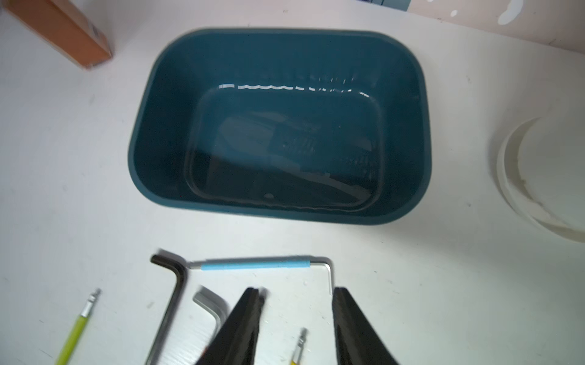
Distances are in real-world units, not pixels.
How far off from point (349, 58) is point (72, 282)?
360 mm

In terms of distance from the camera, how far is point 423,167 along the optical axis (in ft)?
0.499

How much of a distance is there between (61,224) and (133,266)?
0.099 metres

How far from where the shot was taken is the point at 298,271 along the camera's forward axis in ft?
0.663

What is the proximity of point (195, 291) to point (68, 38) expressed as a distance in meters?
0.303

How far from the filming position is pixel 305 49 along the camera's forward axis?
0.216 metres

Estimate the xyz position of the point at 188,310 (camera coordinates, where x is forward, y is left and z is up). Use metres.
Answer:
(0.198, 0.102, -0.117)

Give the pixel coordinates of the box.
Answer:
(285, 42)

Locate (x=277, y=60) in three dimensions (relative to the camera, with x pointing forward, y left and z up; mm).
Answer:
(230, 17, 126)

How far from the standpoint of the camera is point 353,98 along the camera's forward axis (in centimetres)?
24.3

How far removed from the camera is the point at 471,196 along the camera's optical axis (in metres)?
0.212

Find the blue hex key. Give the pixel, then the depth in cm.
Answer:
[253, 263], 20.6 cm

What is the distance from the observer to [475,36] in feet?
0.852

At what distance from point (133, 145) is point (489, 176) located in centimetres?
34.0

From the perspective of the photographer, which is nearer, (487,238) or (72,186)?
(487,238)

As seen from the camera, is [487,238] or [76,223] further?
[76,223]

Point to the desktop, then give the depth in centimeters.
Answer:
[78,158], 24.4 centimeters

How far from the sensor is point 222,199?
0.726ft

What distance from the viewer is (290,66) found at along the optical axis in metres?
0.234

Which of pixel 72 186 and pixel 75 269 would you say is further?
pixel 72 186
